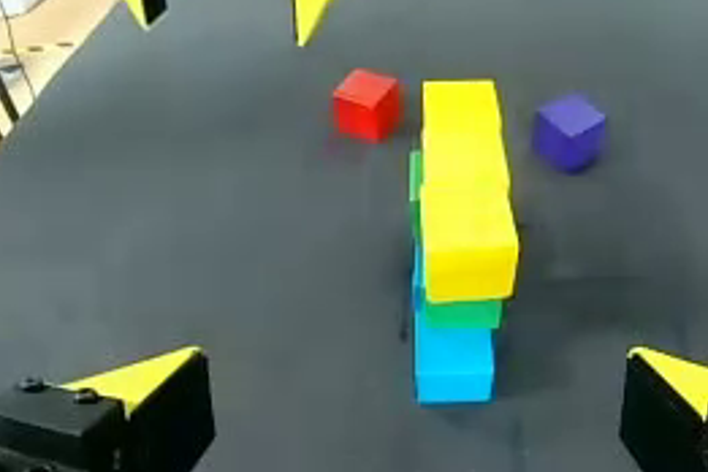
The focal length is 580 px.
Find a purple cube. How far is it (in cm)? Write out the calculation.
Location: (568, 123)
Opposite edges: (568, 96), (568, 172)
Size in pixels = 172 − 96 = 76 px
Physical size ≈ 4.5 cm
Depth = focal length × physical size ÷ size in pixels = 580 × 4.5 ÷ 76 = 34.3 cm
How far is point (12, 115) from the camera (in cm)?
124.5
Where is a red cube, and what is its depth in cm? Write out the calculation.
Location: (370, 101)
Opposite edges: (367, 71), (367, 139)
Size in pixels = 139 − 71 = 68 px
Physical size ≈ 4.2 cm
Depth = focal length × physical size ÷ size in pixels = 580 × 4.2 ÷ 68 = 35.8 cm
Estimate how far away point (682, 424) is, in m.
0.08
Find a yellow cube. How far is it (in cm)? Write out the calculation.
Location: (465, 218)
Opposite edges: (470, 188), (470, 299)
Size in pixels = 299 − 188 = 111 px
Physical size ≈ 3.8 cm
Depth = focal length × physical size ÷ size in pixels = 580 × 3.8 ÷ 111 = 19.9 cm
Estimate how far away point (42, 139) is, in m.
0.36
